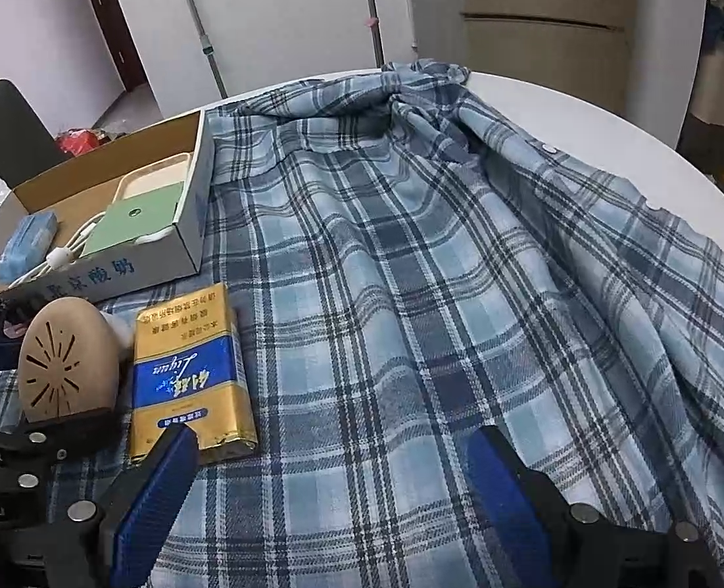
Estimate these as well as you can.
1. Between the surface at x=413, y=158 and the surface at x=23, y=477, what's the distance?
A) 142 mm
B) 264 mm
B) 264 mm
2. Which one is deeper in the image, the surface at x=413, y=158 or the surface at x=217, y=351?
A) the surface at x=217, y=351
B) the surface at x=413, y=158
B) the surface at x=413, y=158
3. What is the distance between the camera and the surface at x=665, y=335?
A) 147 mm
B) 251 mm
A) 147 mm
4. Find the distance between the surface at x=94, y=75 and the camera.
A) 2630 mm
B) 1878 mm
A) 2630 mm
